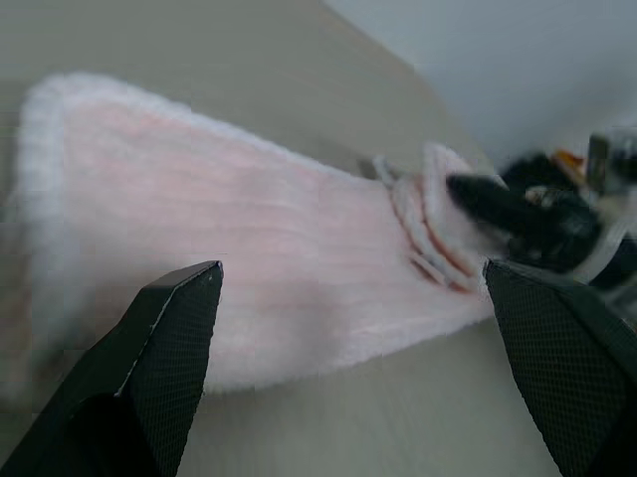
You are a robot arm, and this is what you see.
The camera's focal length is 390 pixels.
(1) Determine the distance from the point at (291, 271) to the point at (176, 294). I need it in inches. A rough figure will do. Leave out the unit.
Solution: 4
(2) For this image, determine the depth of the point at (529, 346). I need it in inches. A rough figure will do. Leave out the unit.
Solution: 3
(3) Between the point at (255, 195) and the point at (629, 268), which is at greater depth?
Solution: point at (629, 268)
(4) distance camera the point at (259, 164)
I need it in inches. A rough figure will do. Leave out the unit.
Solution: 8
(5) I'd like to know the distance between the point at (252, 138) and the point at (529, 346). I need it in inches. A rough figure will do. Leave out the unit.
Solution: 7
(6) Report the point-to-point distance between the point at (259, 164) and the point at (255, 195). I need it in inches. A rough figure will do. Leave out the unit.
Solution: 1
(7) How far from the camera would you say the point at (252, 138) is, in inches? A rough figure will do. Leave out the unit.
Solution: 8
(8) Which is closer to the camera if you compare the point at (291, 271) and the point at (176, 294)?
Solution: point at (176, 294)
